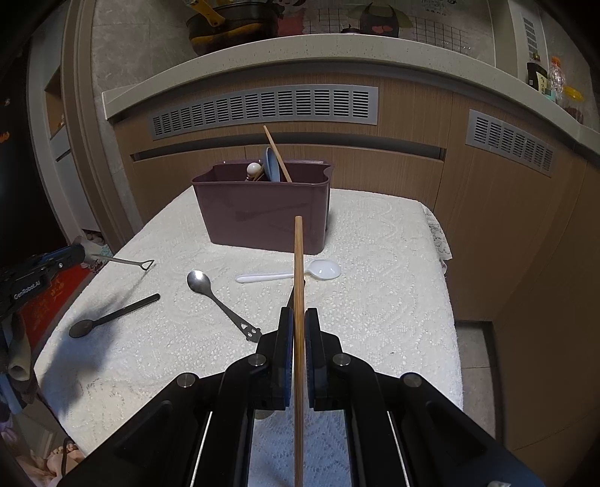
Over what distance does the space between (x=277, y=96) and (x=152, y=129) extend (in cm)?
38.5

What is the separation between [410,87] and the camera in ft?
1.016

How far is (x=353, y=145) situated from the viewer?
0.426 metres

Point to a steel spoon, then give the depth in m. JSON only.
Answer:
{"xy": [221, 303], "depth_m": 0.254}

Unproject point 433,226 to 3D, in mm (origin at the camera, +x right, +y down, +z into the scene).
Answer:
(294, -62, 441)

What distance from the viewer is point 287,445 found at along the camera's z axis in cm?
13.6

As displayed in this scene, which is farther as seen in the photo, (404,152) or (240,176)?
(404,152)

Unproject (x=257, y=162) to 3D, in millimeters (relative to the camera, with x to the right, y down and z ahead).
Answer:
(-62, -139, 323)

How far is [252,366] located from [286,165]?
29.3 centimetres

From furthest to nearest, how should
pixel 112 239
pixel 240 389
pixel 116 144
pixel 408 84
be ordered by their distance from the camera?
1. pixel 112 239
2. pixel 116 144
3. pixel 408 84
4. pixel 240 389

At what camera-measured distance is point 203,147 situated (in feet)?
1.661

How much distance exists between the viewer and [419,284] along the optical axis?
0.857 feet

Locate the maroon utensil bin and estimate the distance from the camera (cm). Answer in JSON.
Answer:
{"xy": [263, 214], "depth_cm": 28.7}

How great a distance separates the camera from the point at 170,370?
185mm

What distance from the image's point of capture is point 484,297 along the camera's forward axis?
21.71 inches

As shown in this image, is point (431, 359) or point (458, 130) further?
point (458, 130)

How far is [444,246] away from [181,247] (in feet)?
1.693

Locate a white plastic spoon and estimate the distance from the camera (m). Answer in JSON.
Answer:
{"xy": [324, 269], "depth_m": 0.281}

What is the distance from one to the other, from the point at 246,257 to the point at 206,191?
108mm

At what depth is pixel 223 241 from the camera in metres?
0.335
